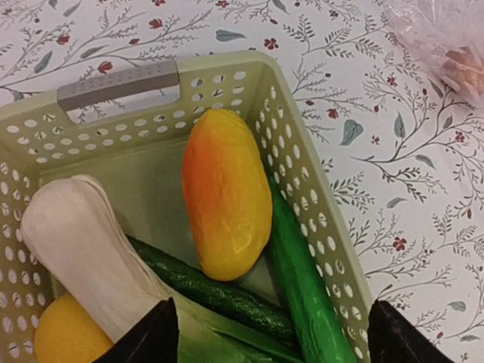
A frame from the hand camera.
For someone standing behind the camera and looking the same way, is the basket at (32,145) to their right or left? left
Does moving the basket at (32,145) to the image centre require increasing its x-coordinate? yes
